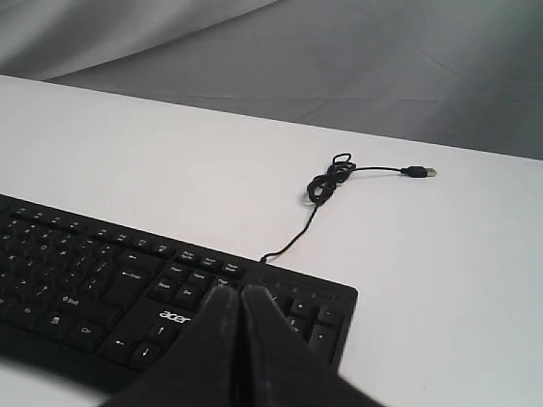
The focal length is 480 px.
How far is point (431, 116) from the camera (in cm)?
102.6
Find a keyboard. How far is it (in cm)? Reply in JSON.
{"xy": [83, 299], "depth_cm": 34.2}
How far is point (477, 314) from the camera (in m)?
0.374
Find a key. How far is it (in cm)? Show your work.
Pixel: (322, 340)
Opposite edges: (309, 339), (334, 347)
Apparent span = √((334 - 309)² + (347 - 339)²) = 26 px
Actual span ≈ 1.6 cm
Depth = focal length × actual span / apparent span = 480 × 1.6 / 26 = 29.5 cm
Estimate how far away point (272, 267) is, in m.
0.372
